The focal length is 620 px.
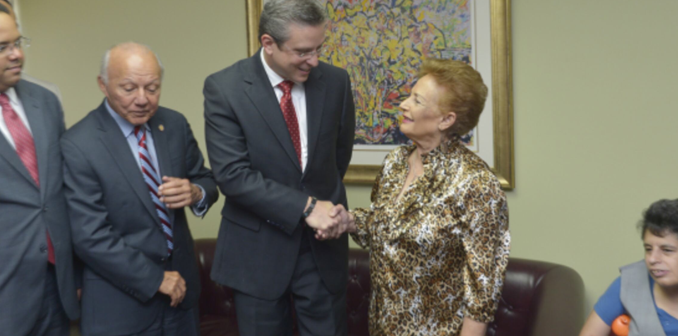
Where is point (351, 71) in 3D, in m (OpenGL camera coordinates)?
(0.08, 0.60, -3.83)

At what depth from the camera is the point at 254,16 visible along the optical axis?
13.2 feet

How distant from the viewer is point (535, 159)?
3.42 metres

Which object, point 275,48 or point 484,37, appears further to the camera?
point 484,37

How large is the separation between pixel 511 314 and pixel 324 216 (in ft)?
5.10

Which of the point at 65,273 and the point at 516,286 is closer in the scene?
the point at 65,273

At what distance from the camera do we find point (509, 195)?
3519mm

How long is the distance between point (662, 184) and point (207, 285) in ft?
9.15

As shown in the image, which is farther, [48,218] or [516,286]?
[516,286]

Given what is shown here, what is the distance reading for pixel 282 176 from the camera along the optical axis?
241cm

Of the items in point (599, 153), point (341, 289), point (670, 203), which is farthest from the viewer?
point (599, 153)

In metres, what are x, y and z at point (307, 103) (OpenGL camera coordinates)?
(-0.13, 0.26, -2.46)

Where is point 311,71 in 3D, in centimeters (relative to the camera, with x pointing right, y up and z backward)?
(-11, 39, -253)

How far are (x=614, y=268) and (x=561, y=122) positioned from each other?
84 cm

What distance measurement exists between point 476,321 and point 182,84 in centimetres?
308

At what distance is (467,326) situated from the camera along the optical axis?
1.96 meters

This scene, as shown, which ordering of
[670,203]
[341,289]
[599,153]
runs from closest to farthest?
1. [670,203]
2. [341,289]
3. [599,153]

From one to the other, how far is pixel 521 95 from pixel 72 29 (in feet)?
10.9

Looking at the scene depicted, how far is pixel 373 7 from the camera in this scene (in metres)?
3.70

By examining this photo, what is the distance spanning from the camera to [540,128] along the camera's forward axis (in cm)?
338

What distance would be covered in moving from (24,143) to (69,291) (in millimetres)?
585

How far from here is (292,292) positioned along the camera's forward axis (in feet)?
8.11

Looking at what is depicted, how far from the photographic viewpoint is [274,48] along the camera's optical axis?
236 cm
